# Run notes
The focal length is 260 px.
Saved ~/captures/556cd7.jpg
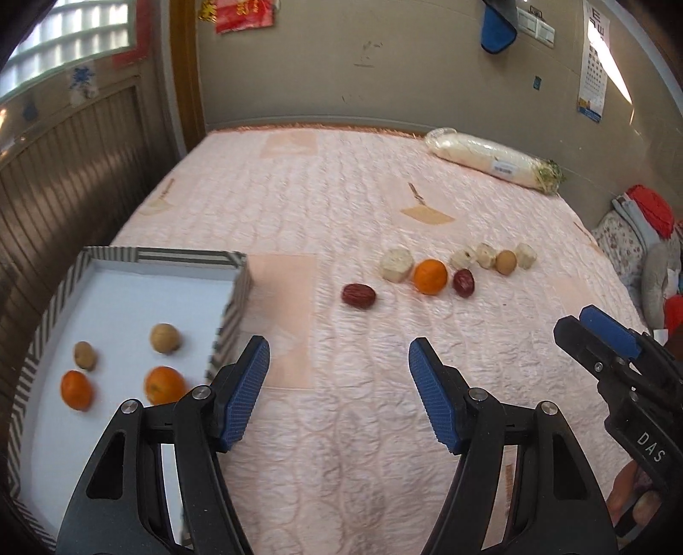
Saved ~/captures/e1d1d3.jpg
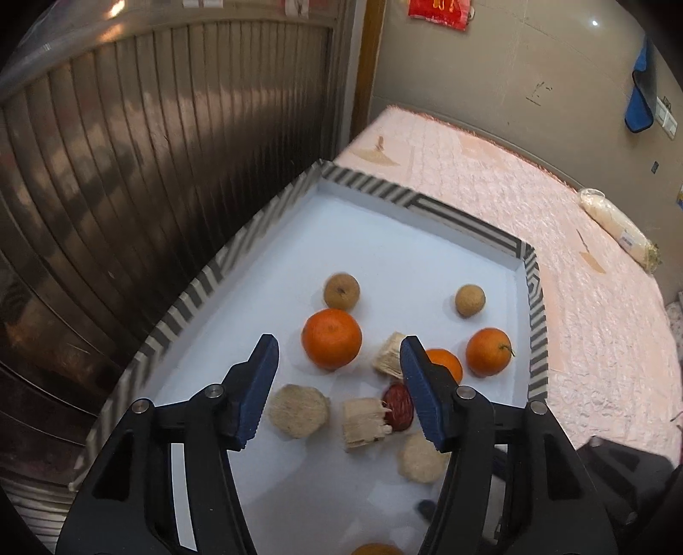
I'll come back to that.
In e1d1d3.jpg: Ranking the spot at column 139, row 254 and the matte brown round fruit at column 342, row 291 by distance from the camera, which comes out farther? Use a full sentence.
Depth comparison of the spot at column 139, row 254 and the matte brown round fruit at column 342, row 291: the farther is the spot at column 139, row 254.
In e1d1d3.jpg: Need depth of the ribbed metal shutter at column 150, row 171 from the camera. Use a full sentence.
The distance between the lens and the ribbed metal shutter at column 150, row 171 is 7.7 inches.
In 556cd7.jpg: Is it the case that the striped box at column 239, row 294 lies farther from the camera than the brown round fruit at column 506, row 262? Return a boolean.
False
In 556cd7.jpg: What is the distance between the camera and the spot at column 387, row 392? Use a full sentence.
The spot at column 387, row 392 lies at roughly 6.7 inches from the camera.
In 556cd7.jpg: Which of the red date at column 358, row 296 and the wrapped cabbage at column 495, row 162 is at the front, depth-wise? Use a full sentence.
From the camera's viewpoint, the closer of the red date at column 358, row 296 and the wrapped cabbage at column 495, row 162 is the red date.
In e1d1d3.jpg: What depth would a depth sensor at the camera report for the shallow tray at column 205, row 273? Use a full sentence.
The camera is separated from the shallow tray at column 205, row 273 by 5.5 inches.
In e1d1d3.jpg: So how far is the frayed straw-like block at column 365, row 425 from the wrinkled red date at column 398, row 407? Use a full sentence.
Between the frayed straw-like block at column 365, row 425 and the wrinkled red date at column 398, row 407, the distance is 1.0 inches.
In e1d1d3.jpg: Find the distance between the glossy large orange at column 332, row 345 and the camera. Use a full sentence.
Relative to the camera, the glossy large orange at column 332, row 345 sits at a depth of 5.2 inches.
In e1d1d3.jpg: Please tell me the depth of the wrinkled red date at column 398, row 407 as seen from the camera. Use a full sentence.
Relative to the camera, the wrinkled red date at column 398, row 407 sits at a depth of 4.9 inches.
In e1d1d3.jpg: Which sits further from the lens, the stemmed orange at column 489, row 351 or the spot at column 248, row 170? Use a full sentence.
Depth comparison of the spot at column 248, row 170 and the stemmed orange at column 489, row 351: the farther is the spot at column 248, row 170.
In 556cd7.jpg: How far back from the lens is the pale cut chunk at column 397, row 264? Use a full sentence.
The estimated depth of the pale cut chunk at column 397, row 264 from the camera is 9.2 inches.
